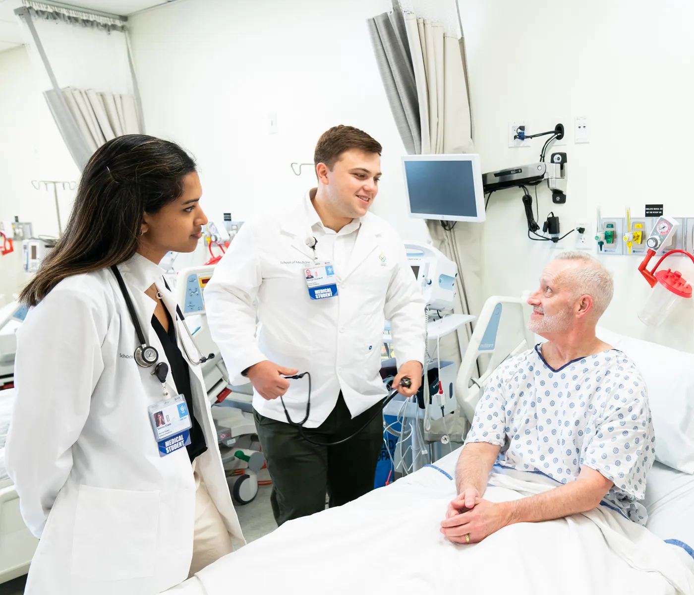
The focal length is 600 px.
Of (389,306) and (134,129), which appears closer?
(389,306)

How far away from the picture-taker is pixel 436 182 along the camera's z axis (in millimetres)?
2889

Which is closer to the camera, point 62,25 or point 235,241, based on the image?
point 235,241

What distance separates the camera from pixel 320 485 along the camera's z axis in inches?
76.1

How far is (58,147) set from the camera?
16.4ft

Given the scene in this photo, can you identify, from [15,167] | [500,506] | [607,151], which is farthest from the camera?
[15,167]

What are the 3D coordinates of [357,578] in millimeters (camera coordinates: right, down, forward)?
(23, 618, 1322)

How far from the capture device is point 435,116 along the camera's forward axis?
2.83 meters

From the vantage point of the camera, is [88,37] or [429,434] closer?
[429,434]

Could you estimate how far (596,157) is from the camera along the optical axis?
263cm

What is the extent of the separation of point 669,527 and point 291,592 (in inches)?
39.2

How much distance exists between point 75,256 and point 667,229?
2164 mm

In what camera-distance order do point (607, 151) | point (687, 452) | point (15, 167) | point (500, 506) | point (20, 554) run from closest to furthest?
point (500, 506)
point (687, 452)
point (20, 554)
point (607, 151)
point (15, 167)

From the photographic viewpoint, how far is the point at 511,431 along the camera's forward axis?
5.87ft

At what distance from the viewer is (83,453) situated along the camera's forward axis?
115 cm

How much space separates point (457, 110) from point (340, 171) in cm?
125

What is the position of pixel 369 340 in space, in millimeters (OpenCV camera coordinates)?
(71, 140, 1943)

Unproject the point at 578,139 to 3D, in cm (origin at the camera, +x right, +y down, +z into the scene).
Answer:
(102, -70, 266)

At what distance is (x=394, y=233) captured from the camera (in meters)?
2.11

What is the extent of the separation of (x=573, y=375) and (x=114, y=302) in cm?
121

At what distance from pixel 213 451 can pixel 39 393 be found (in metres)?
0.46

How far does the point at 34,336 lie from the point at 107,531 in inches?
15.5

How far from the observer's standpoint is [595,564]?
1.35 meters
